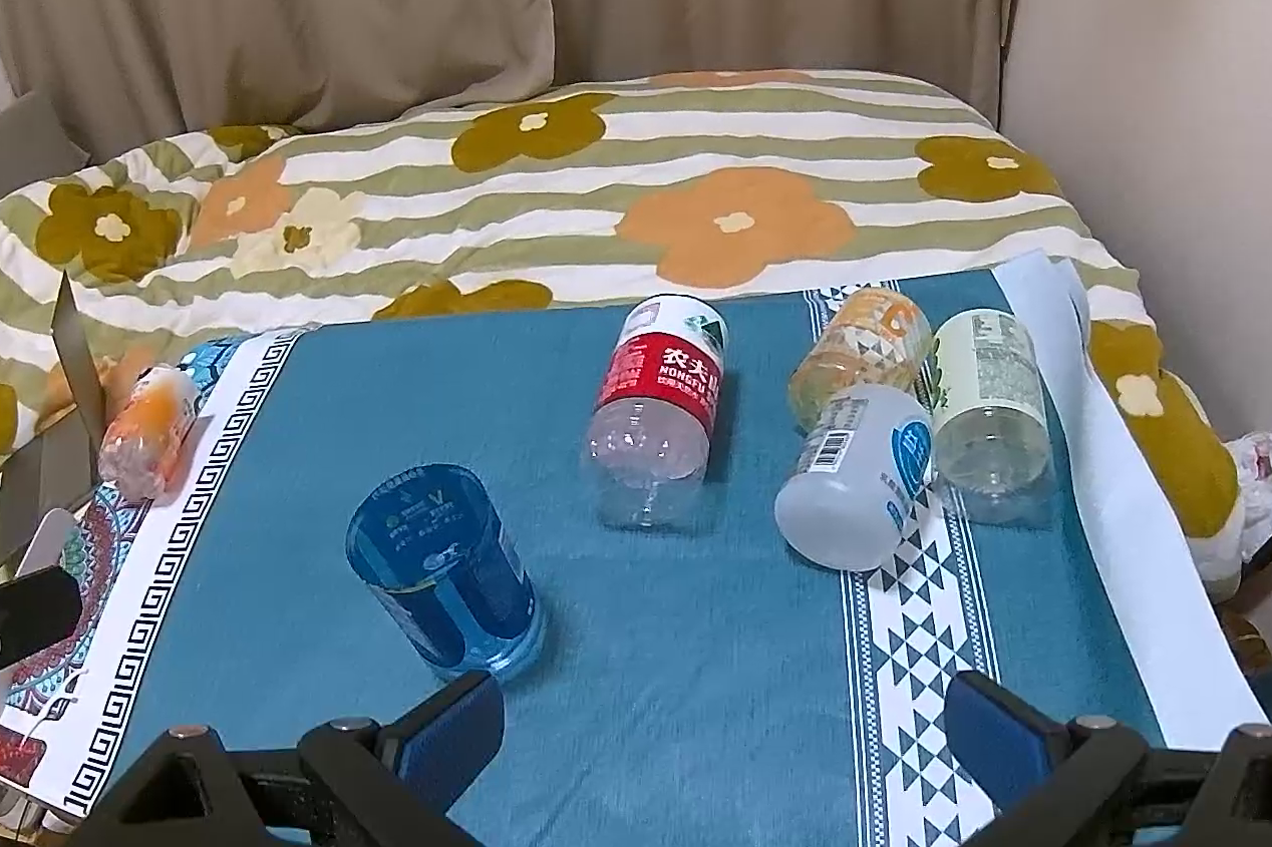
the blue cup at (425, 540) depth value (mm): 320
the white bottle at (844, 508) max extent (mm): 91
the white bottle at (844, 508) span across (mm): 55
